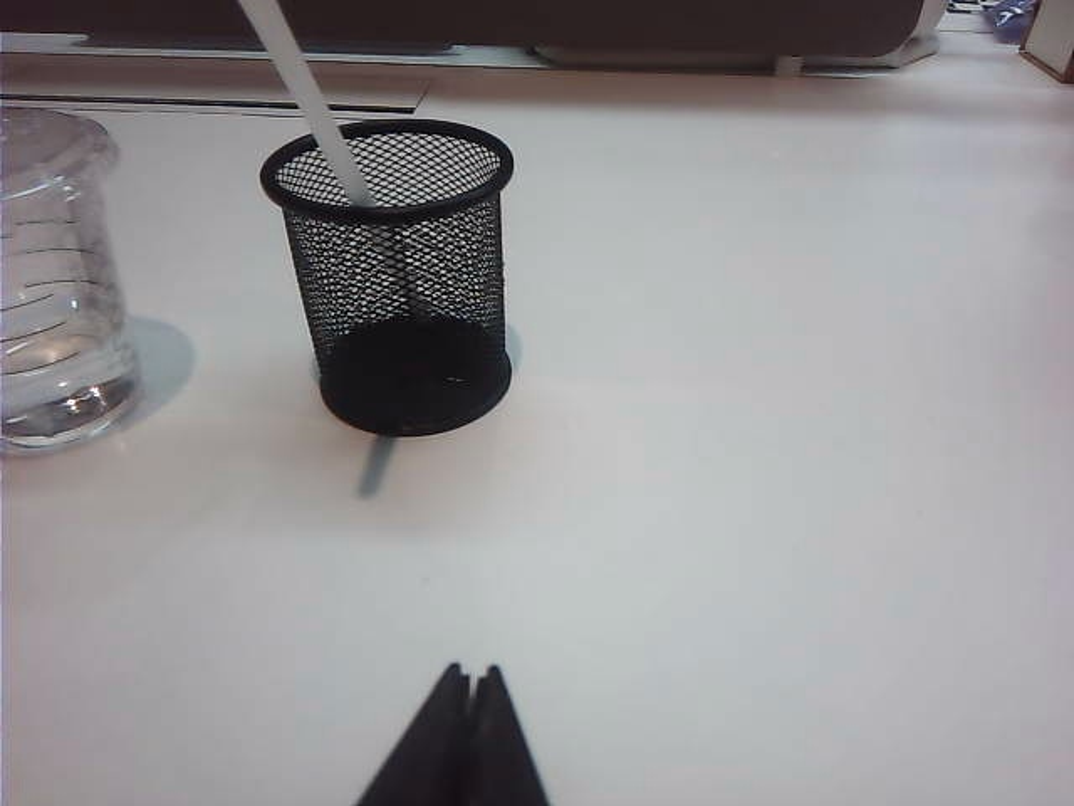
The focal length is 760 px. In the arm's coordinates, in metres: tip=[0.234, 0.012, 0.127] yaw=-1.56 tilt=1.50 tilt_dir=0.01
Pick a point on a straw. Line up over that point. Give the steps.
Straw: pixel (299, 76)
Where the gripper would land: below the image
Offset right in the image ≈ -0.058 m
Offset up in the image ≈ 0.151 m
Image right, in the arm's axes = (cos(yaw), sin(yaw)) = (cos(-1.56), sin(-1.56)) = (0.011, -1.000)
Image up, in the arm's axes = (-sin(yaw), cos(yaw)) = (1.000, 0.011)
Move = offset right × image right + offset up × image up = -0.058 × (0.011, -1.000) + 0.151 × (1.000, 0.011) = (0.150, 0.060) m
New position = tip + move = (0.234, 0.012) + (0.150, 0.060) = (0.384, 0.072) m
Distance to move = √(0.150² + 0.060²) = 0.162 m
Lined up before the move (within 0.02 m)? 0.162 ≥ 0.02, so no
